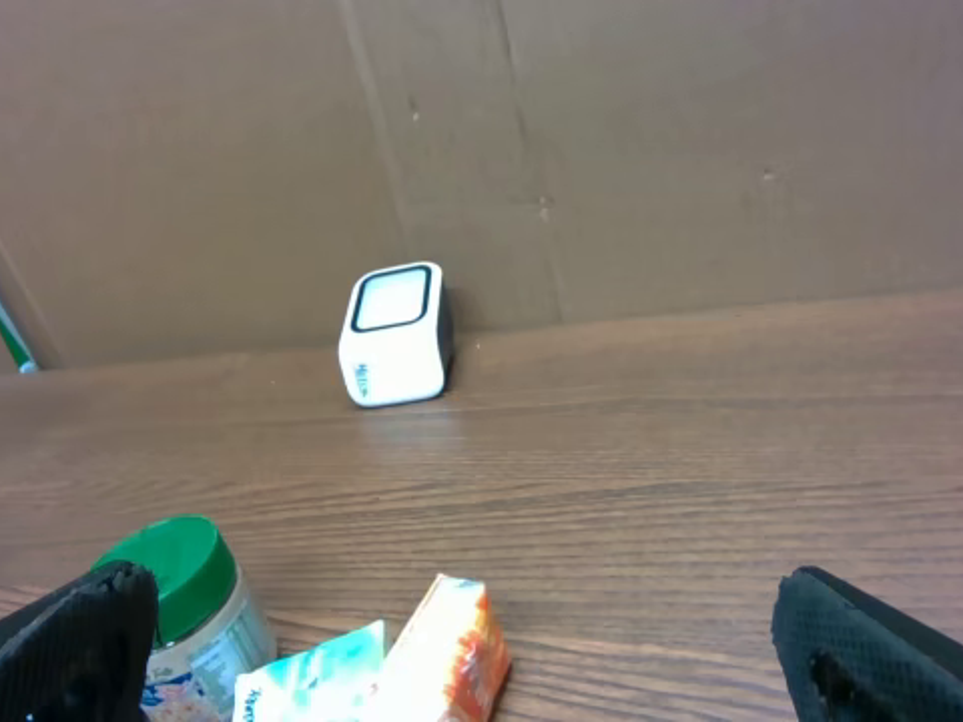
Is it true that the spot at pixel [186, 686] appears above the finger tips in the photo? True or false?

False.

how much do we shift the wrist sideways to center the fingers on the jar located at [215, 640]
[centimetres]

Left by 11.2 centimetres.

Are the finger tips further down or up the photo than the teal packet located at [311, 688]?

Up.

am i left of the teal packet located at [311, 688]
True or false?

False.

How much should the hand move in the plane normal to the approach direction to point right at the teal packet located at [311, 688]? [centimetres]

Left by 6.9 centimetres, down by 17.5 centimetres.

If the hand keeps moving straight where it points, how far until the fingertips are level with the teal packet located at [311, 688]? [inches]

4.8 inches.

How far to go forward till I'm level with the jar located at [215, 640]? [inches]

5.2 inches.

